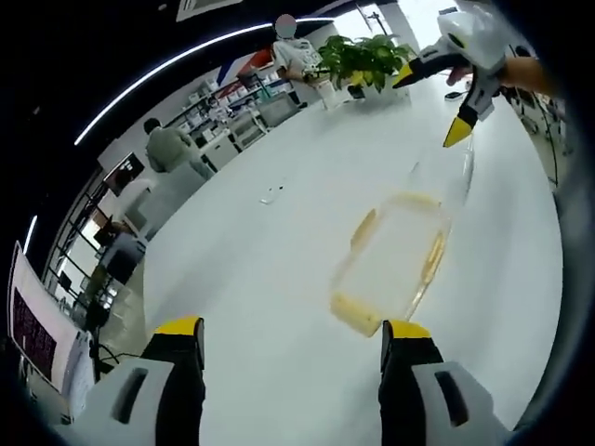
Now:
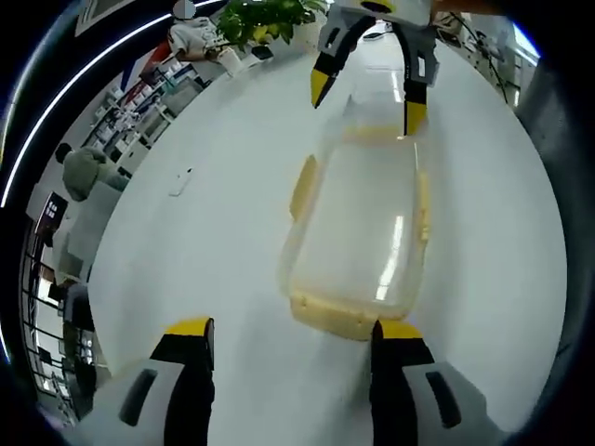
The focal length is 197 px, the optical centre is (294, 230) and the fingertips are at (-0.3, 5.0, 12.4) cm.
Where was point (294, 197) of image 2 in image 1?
[354, 235]
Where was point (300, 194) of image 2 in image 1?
[359, 234]
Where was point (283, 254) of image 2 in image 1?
[336, 268]
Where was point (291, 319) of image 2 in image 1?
[330, 316]
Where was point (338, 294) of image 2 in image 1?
[363, 301]
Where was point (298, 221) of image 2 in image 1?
[353, 251]
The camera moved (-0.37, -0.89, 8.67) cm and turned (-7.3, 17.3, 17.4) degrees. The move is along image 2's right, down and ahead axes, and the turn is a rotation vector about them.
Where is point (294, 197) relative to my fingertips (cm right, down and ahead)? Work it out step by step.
In image 1: (354, 235)
Lens distortion: small
Without the rotation = (354, 235) rotated by (7.3, -17.3, -17.4) degrees = (289, 202)
Parallax in x = 289 - 294 = -5 px, too small to triangulate
Estimated depth ≈ 15.1 cm
Right of the camera = (x - centre x) × depth / focal length = (294 - 294) × 15.1 / 197 = 0.0 cm
Down from the camera = (y - centre y) × depth / focal length = (197 - 230) × 15.1 / 197 = -2.5 cm
Offset = (right, down, depth) - fingertips = (0.0, -2.5, 15.1) - (-0.3, 5.0, 12.4) = (0.3, -7.5, 2.7) cm
Between the fingers? no
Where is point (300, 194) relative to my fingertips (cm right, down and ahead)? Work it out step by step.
In image 1: (359, 234)
Lens distortion: small
Without the rotation = (359, 234) rotated by (7.3, -17.3, -17.4) degrees = (293, 199)
Parallax in x = 293 - 300 = -7 px, too small to triangulate
Estimated depth ≈ 15.8 cm
Right of the camera = (x - centre x) × depth / focal length = (300 - 294) × 15.8 / 197 = 0.5 cm
Down from the camera = (y - centre y) × depth / focal length = (194 - 230) × 15.8 / 197 = -2.9 cm
Offset = (right, down, depth) - fingertips = (0.5, -2.9, 15.8) - (-0.3, 5.0, 12.4) = (0.8, -7.9, 3.4) cm
Between the fingers? no
